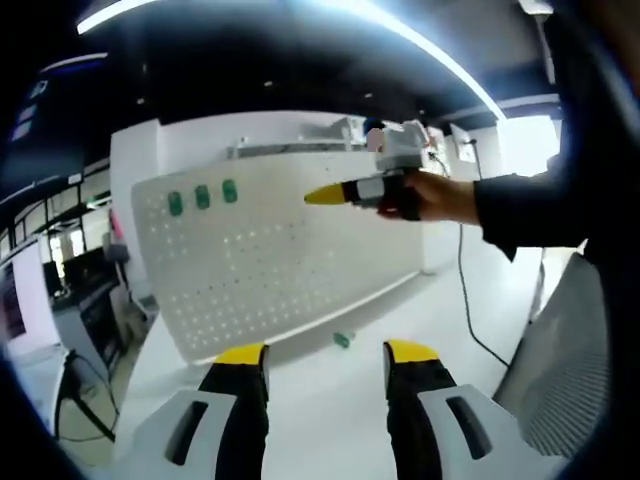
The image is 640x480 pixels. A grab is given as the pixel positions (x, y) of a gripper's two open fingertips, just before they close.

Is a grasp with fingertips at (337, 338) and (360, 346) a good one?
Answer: No

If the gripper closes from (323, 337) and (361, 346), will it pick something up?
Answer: Yes

